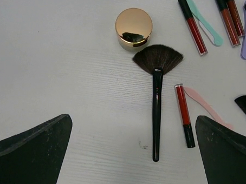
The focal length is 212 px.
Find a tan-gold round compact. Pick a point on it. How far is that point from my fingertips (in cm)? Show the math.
Where the fingertips would meet: at (133, 119), depth: about 14.9 cm
Tan-gold round compact: at (134, 27), depth: about 30.8 cm
Forward = object depth - fingertip depth = 30.8 - 14.9 = 15.9 cm
Right of the fingertips: about -0.5 cm
Down from the fingertips: about -11.5 cm
Total distance = sqrt(forward^2 + right^2 + down^2) = sqrt(15.9^2 + (-0.5)^2 + (-11.5)^2) = 19.6 cm
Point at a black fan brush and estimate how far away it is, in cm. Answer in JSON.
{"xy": [155, 102], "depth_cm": 33.6}
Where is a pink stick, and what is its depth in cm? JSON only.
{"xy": [206, 104], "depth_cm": 34.6}
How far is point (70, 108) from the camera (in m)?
0.34
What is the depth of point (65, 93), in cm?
34.3
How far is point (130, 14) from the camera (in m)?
0.31
